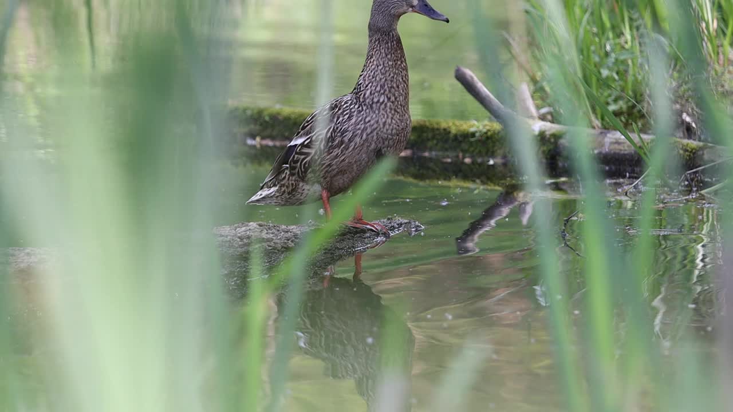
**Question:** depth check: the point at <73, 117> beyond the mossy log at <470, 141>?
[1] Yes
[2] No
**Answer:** [2] No

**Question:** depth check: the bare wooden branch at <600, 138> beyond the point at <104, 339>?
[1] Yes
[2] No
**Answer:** [1] Yes

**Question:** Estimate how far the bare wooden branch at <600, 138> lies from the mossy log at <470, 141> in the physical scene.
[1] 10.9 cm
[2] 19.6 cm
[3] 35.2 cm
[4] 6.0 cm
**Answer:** [3] 35.2 cm

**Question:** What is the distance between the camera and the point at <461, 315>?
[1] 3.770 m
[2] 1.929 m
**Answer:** [2] 1.929 m

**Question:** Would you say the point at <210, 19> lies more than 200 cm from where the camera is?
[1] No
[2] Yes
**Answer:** [1] No

